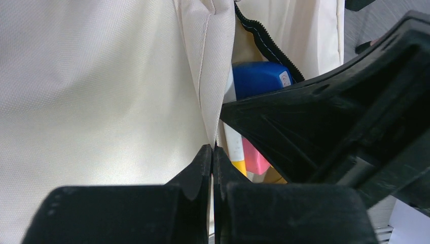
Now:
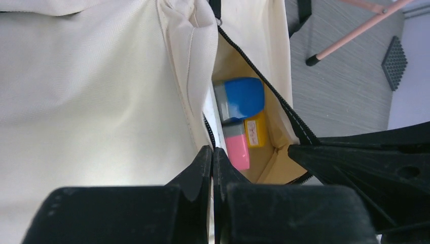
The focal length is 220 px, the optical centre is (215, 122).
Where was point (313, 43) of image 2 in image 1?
[367, 29]
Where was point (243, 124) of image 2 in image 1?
hidden
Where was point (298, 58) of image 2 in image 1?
[348, 44]
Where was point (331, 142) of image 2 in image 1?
moved
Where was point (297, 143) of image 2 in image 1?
moved
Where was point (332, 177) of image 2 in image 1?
moved
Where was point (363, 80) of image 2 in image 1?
hidden
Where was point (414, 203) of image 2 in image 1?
out of view
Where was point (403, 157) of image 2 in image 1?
moved
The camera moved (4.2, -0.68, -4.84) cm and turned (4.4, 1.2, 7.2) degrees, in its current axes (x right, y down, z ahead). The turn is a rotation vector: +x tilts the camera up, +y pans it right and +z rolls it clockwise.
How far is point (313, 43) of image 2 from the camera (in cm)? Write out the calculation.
Same point in image 1: (367, 29)
Lens distortion: small
Without the rotation = (367, 29) rotated by (-4.4, -1.2, -7.2) degrees = (345, 32)
Parallax in x = 345 − 313 = 32 px
Pixels from centre = 345 − 215 = 130 px
Depth = (focal length × move right − pixels from centre × move ahead) ÷ parallax = (220 × 4.2 − 130 × (-4.84)) ÷ 32 = (924 − (-629.2)) ÷ 32 = 1553.2 ÷ 32 = 48.5 cm
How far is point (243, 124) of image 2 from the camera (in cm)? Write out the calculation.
Same point in image 1: hidden, so can't triangulate
Depth by eye ≈ 19.5 cm
